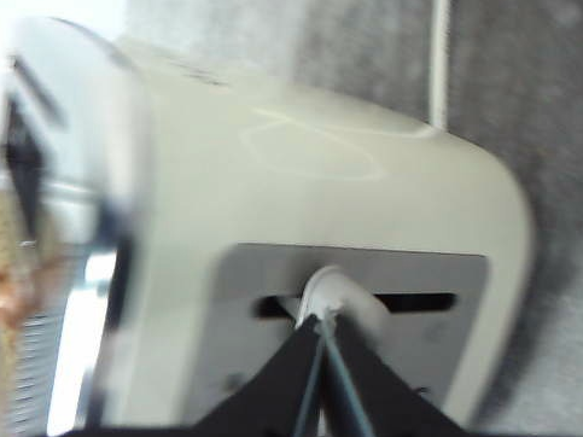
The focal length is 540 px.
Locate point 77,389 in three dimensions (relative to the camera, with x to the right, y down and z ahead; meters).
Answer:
(-0.052, 0.042, 0.139)

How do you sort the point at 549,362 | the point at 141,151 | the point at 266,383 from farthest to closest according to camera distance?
the point at 549,362, the point at 141,151, the point at 266,383

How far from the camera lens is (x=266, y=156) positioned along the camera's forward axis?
0.147 metres

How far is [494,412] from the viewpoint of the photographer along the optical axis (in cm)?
24.0

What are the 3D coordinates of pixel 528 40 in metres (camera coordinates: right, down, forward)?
(0.107, -0.080, 0.239)

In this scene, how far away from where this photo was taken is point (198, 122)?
0.142m

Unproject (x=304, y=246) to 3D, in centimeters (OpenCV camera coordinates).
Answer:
(0.4, 0.8, 14.9)

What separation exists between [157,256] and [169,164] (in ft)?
0.072

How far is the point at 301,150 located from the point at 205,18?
19.46 inches

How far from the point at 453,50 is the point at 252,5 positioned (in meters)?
0.273

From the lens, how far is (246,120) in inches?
5.98

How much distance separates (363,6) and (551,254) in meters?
0.207

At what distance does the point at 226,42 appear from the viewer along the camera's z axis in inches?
21.46

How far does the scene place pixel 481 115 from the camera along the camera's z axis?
258mm

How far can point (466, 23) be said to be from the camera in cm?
27.0

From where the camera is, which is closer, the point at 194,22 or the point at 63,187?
the point at 63,187

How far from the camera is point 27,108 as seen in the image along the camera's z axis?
21.3 centimetres

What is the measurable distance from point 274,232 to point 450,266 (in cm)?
7.2

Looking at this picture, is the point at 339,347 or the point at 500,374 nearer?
the point at 339,347

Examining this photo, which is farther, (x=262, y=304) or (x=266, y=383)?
(x=262, y=304)

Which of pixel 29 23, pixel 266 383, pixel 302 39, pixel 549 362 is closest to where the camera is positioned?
pixel 266 383

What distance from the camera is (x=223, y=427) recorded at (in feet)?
0.261

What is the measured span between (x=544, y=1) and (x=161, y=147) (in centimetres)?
19.1
